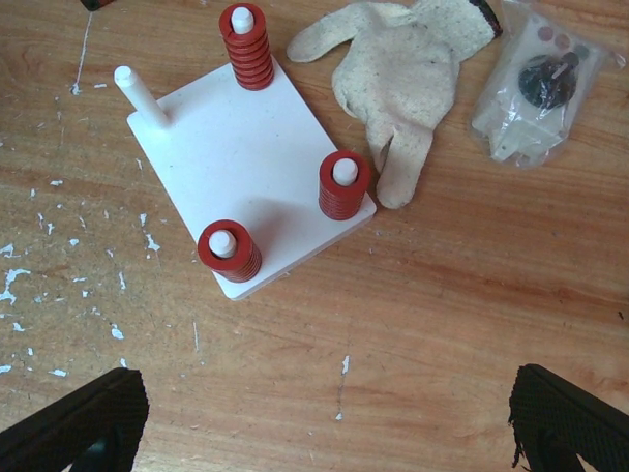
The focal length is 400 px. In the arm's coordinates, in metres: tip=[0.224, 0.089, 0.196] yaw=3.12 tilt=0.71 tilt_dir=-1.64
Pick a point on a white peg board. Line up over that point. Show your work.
White peg board: at (256, 145)
Going straight down, the gripper lands at: (320, 360)
Error right in the picture ≈ -0.047 m
Error up in the picture ≈ 0.151 m
Picture right, in the arm's axes = (cos(yaw), sin(yaw)) = (cos(3.12), sin(3.12)) = (-1.000, 0.022)
Picture up, in the arm's axes = (-sin(yaw), cos(yaw)) = (-0.022, -1.000)
Move = error right × picture right + error up × picture up = -0.047 × (-1.000, 0.022) + 0.151 × (-0.022, -1.000) = (0.044, -0.152) m
New position = tip + move = (0.224, 0.089) + (0.044, -0.152) = (0.268, -0.063) m
Length of the move = √(0.044² + (-0.152)²) = 0.158 m
Lined up to begin with (within 0.02 m)? 0.158 ≥ 0.02, so no
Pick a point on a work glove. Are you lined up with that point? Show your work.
Work glove: at (411, 62)
Going straight down, the gripper lands at: (320, 360)
Error right in the picture ≈ 0.068 m
Error up in the picture ≈ 0.221 m
Picture right, in the arm's axes = (cos(yaw), sin(yaw)) = (cos(3.12), sin(3.12)) = (-1.000, 0.022)
Picture up, in the arm's axes = (-sin(yaw), cos(yaw)) = (-0.022, -1.000)
Move = error right × picture right + error up × picture up = 0.068 × (-1.000, 0.022) + 0.221 × (-0.022, -1.000) = (-0.073, -0.220) m
New position = tip + move = (0.224, 0.089) + (-0.073, -0.220) = (0.151, -0.131) m
Length of the move = √((-0.073)² + (-0.220)²) = 0.232 m
Lined up (within 0.02 m)? 0.232 ≥ 0.02, so no
